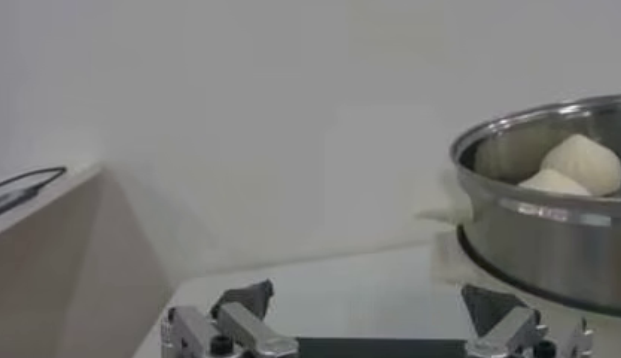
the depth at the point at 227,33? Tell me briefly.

The depth of the point at 227,33 is 0.659 m.

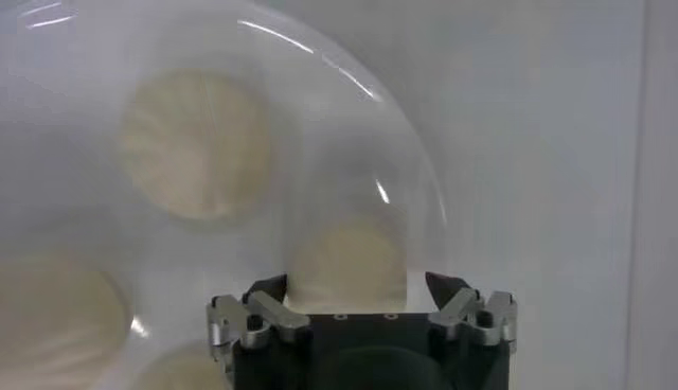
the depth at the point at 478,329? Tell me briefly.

The depth of the point at 478,329 is 0.147 m.

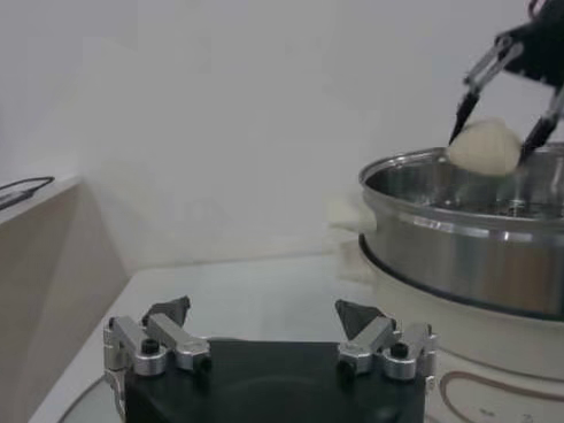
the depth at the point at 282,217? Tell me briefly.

The depth of the point at 282,217 is 0.697 m.

